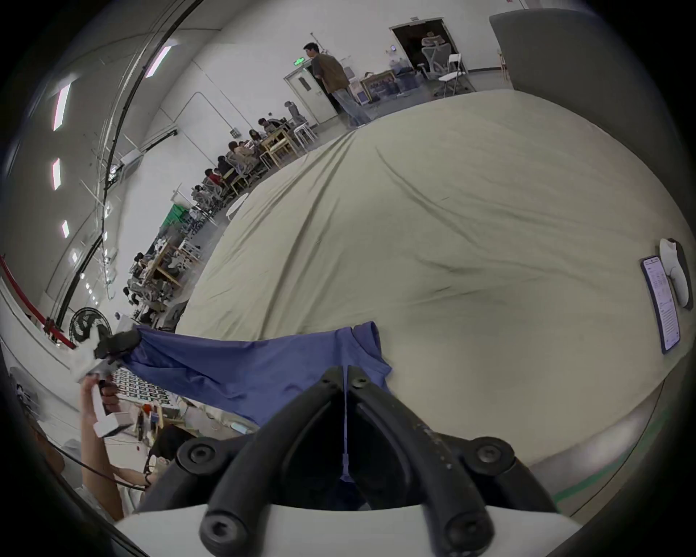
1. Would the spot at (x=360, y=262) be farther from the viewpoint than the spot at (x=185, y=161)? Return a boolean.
False
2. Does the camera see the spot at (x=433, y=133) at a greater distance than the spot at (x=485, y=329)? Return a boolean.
True
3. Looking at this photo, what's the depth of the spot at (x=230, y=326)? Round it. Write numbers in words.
Fifty-one centimetres
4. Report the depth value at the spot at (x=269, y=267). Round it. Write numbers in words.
Fifty-five centimetres
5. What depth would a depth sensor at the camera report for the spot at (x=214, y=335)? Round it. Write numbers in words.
Fifty-three centimetres
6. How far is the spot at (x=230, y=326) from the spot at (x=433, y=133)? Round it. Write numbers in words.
Ninety centimetres
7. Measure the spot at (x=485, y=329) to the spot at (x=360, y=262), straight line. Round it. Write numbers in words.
Twenty-five centimetres
